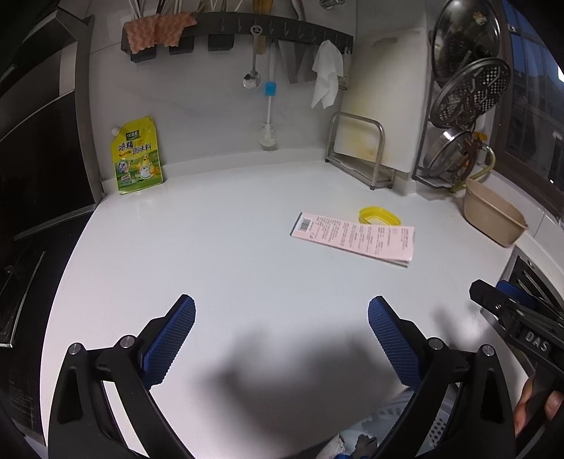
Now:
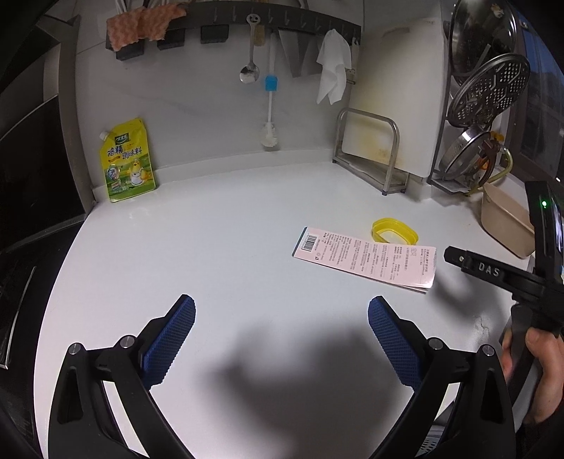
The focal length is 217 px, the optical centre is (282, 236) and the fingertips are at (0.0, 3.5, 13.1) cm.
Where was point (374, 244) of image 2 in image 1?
[360, 226]
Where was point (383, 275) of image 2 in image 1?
[368, 250]
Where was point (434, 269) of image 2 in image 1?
[413, 245]
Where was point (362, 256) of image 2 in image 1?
[350, 235]
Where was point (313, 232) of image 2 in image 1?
[308, 216]
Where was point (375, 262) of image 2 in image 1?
[362, 240]
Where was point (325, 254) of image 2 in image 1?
[318, 234]
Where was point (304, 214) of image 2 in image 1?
[298, 203]
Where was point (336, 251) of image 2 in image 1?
[327, 231]
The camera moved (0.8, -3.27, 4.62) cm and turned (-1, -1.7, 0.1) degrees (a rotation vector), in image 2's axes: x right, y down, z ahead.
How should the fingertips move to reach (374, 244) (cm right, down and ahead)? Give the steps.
Match in image 1: (360, 226)
Lens distortion: too large to triangulate
Estimated depth ≈ 27.0 cm
Right of the camera ≈ 12.3 cm
Down from the camera ≈ 1.1 cm
From the fingertips = (right, down, depth) - fingertips = (12.3, 1.1, 27.0) - (0.0, 3.5, 13.1) = (12.3, -2.4, 13.9) cm
If I closed now, would that point be between the fingertips? no
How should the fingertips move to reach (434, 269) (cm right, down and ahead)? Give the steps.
Match in image 1: (413, 245)
Lens distortion: too large to triangulate
Estimated depth ≈ 21.3 cm
Right of the camera ≈ 18.5 cm
Down from the camera ≈ 4.1 cm
From the fingertips = (right, down, depth) - fingertips = (18.5, 4.1, 21.3) - (0.0, 3.5, 13.1) = (18.5, 0.6, 8.2) cm
If I closed now, would that point be between the fingertips? no
